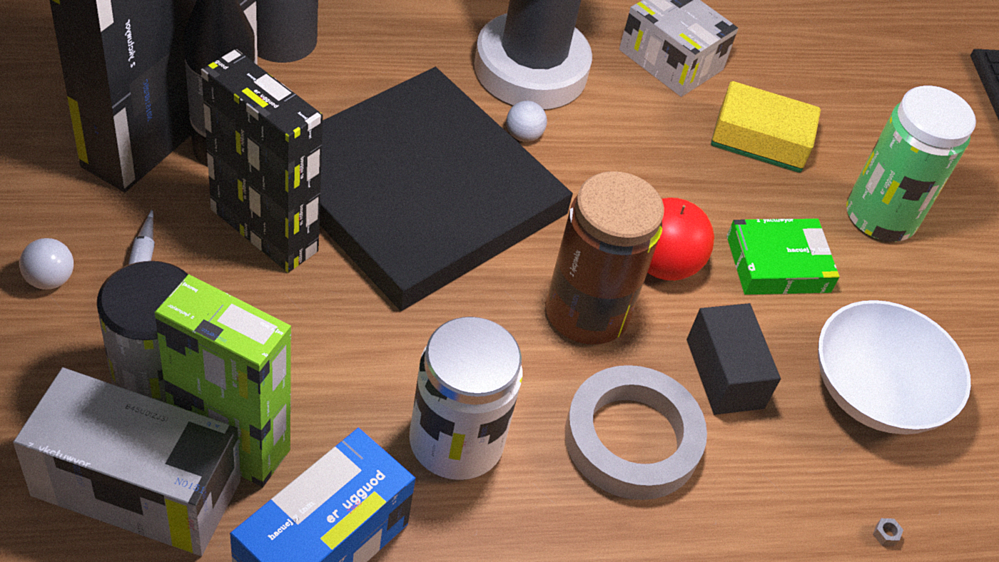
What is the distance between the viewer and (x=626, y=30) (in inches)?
52.38

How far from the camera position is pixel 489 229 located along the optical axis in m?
1.133

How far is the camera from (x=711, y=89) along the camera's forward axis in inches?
52.56

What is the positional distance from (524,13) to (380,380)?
15.68 inches

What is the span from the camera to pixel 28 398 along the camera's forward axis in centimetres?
100.2

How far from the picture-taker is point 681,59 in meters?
1.293

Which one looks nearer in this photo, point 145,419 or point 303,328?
point 145,419

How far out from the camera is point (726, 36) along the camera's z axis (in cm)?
130.0

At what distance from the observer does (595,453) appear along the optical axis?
1011mm

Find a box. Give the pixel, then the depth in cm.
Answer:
[130, 461], 89.1 cm

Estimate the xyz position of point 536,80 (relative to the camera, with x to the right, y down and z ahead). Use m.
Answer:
(0.037, -0.199, 1.256)

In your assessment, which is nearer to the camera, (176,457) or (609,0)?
(176,457)

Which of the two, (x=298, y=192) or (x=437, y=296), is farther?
(x=437, y=296)

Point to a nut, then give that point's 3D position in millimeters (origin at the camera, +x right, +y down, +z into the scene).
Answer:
(890, 526), at (318, 200, 1028)

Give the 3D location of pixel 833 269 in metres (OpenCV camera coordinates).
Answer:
(0.308, -0.010, 1.165)

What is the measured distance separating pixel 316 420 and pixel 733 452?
347 millimetres

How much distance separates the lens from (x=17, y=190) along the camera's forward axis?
1.129 meters

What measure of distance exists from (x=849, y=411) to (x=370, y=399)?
40.0 cm

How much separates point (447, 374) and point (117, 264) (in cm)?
35.1
